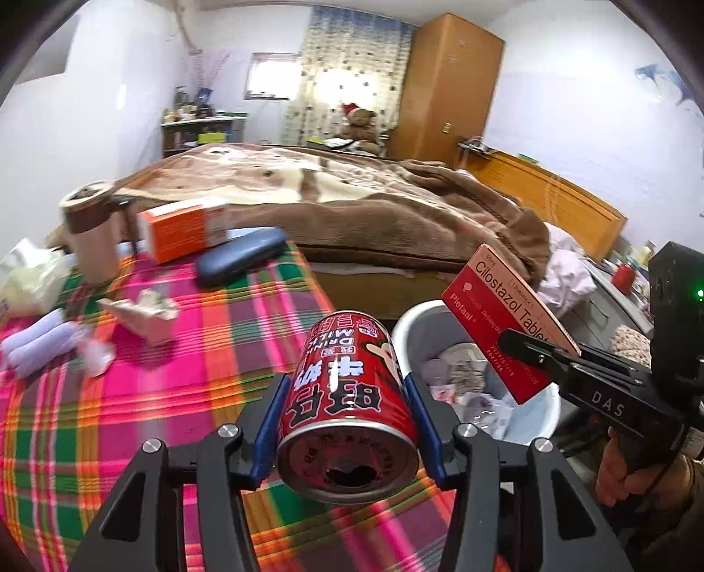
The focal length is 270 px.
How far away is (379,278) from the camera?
670 millimetres

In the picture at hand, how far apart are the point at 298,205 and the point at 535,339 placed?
623mm

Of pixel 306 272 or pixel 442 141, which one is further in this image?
pixel 442 141

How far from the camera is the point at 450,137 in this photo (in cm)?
166.1

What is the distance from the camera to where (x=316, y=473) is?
8.1 cm

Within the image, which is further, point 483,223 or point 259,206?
point 483,223

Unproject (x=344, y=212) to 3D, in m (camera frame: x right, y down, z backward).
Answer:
(-0.012, -0.239, -0.643)

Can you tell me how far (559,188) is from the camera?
0.983m

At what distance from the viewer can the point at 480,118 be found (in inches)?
61.51

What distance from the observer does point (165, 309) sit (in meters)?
0.216

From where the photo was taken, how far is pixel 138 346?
0.701ft

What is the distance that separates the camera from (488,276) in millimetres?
180

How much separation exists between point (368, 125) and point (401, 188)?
1512mm

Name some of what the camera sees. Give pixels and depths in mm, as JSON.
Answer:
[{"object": "red milk can", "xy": [348, 409], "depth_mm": 79}, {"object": "bin", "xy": [535, 420], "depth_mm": 262}]

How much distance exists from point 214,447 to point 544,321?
191 mm

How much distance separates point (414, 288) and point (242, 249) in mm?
483

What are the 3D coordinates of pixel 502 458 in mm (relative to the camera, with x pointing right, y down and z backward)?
(48, 47, -65)

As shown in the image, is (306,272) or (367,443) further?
(306,272)
